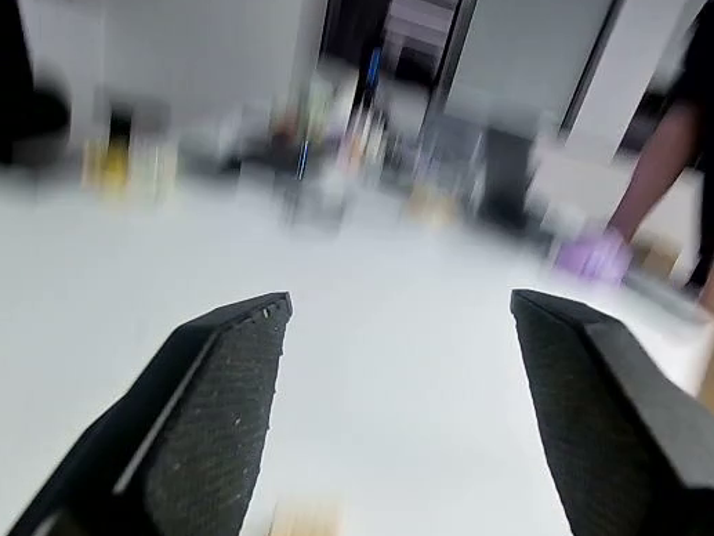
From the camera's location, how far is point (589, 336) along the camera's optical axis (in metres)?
0.066

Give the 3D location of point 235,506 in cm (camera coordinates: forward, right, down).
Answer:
(7.5, -2.1, 4.2)

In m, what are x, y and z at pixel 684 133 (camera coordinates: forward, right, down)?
(0.863, 0.708, -0.292)

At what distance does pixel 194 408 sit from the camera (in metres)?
0.062

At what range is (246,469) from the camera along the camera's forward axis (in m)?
0.080

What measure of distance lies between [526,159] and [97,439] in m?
0.882

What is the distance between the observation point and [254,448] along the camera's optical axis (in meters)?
0.084

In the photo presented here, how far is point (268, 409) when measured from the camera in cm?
9.2

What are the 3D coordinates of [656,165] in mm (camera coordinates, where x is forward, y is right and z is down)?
(908, 679, -234)

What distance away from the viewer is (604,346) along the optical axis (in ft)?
0.209

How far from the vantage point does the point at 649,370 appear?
0.194 ft

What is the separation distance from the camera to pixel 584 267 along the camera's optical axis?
0.696 meters

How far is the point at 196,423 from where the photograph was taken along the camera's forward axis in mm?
62
